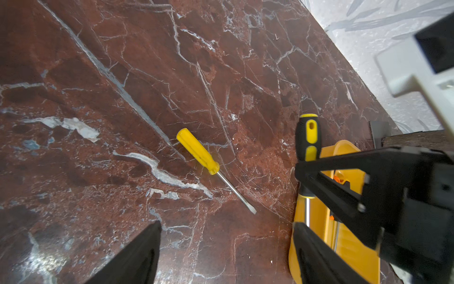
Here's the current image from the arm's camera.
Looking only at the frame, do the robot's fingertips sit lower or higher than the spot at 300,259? higher
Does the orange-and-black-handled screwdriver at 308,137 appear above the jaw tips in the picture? yes
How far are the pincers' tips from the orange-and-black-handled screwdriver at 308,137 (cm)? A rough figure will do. about 12 centimeters
